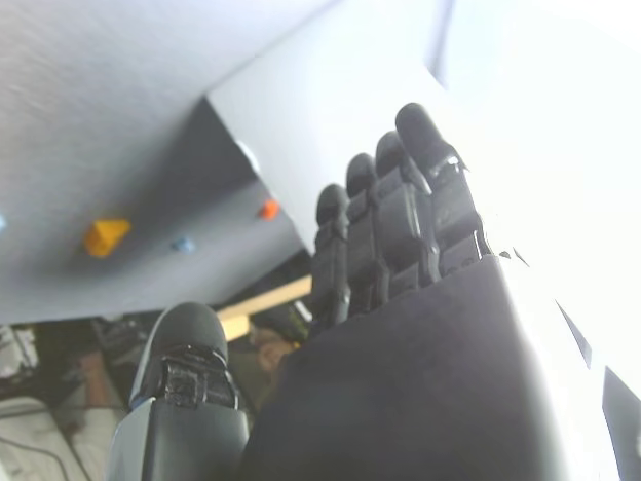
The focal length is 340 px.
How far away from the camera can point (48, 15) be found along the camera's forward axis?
175 millimetres

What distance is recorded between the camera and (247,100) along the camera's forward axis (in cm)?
26.4

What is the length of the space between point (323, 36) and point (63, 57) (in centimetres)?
16.7

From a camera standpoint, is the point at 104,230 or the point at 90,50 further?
the point at 104,230

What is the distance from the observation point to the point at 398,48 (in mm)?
252

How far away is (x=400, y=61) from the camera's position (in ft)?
0.820

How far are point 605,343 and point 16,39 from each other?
0.700 m

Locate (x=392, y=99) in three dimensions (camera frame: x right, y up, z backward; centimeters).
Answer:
(5.3, 10.2, -24.6)

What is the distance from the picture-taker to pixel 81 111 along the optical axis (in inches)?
9.05

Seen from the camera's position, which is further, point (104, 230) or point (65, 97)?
point (104, 230)

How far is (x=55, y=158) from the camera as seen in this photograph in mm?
249

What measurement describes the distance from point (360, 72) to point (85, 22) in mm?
166

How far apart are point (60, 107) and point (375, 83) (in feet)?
0.674

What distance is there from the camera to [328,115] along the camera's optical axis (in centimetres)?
25.1

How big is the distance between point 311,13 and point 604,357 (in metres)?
0.606

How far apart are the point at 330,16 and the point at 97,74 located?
0.165 metres

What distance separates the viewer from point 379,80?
0.250m

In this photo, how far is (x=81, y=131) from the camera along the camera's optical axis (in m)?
0.243

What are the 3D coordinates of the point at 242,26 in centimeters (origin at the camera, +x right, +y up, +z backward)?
(-5.3, 14.7, -24.1)

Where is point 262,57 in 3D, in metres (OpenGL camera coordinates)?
(-0.044, 0.140, -0.267)
